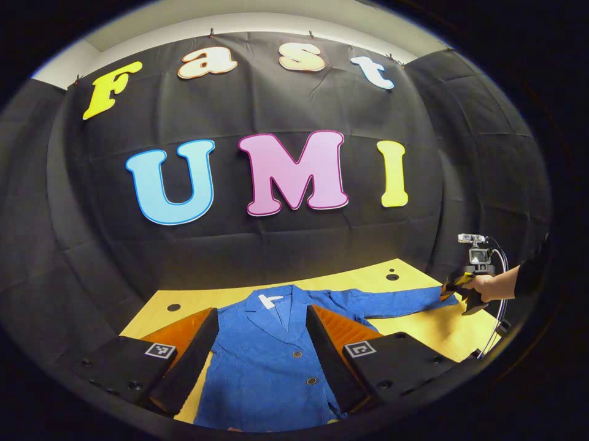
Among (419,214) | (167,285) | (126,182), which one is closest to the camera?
(126,182)

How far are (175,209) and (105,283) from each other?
0.576 m

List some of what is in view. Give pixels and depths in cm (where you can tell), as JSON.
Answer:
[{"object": "yellow wooden table", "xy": [420, 331]}, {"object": "blue button-front jacket", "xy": [267, 361], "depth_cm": 32.0}]

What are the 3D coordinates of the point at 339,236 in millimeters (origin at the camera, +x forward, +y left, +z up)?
(745, -176, -70)

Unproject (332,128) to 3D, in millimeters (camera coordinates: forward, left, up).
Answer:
(602, -143, 359)

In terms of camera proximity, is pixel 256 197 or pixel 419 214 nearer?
pixel 256 197

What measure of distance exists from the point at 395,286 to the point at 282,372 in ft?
1.695

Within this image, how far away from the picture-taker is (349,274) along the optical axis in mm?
768

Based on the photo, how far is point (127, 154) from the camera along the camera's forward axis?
18.33 inches

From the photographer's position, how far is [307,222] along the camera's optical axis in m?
0.691

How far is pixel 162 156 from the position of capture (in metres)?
0.505

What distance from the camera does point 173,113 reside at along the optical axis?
473 mm

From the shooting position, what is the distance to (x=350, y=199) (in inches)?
27.52

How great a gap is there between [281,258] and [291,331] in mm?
333

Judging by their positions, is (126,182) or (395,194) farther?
(395,194)

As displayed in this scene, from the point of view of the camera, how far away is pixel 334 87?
56.0 cm

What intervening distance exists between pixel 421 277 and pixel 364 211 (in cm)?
38.8

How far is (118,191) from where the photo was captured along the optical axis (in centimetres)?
49.2
